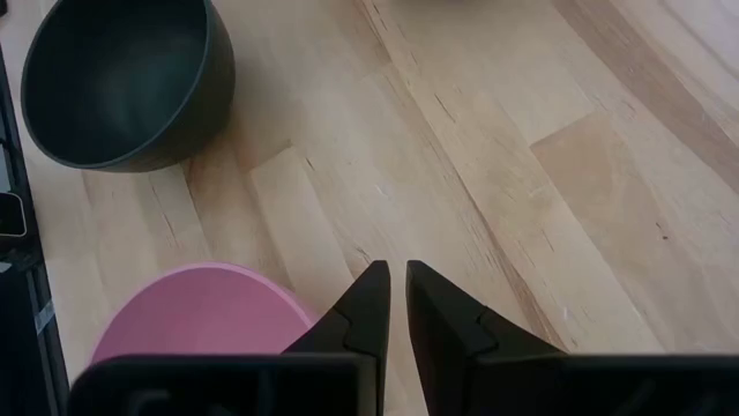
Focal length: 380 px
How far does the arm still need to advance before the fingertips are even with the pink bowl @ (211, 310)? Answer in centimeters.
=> 9.6 centimeters
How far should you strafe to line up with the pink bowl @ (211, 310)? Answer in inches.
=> 4.1 inches to the left
